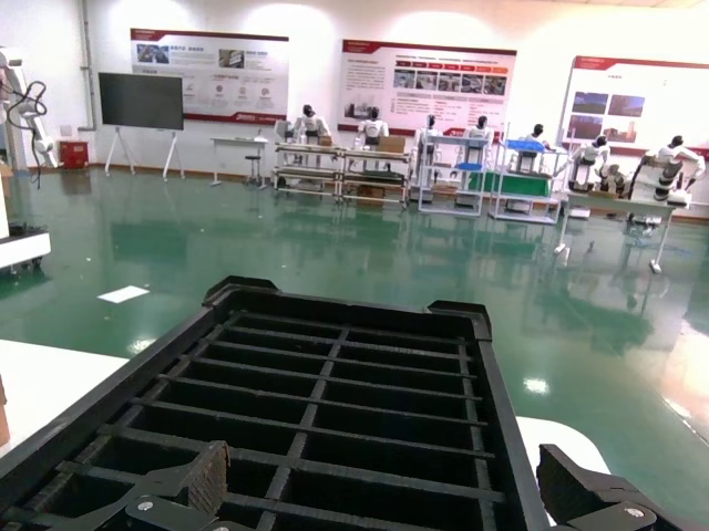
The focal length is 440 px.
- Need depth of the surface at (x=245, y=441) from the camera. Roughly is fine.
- about 14 in
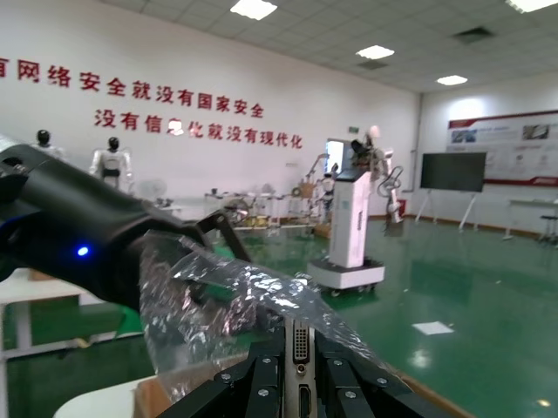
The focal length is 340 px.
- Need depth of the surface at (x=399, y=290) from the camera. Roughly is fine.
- about 141 in
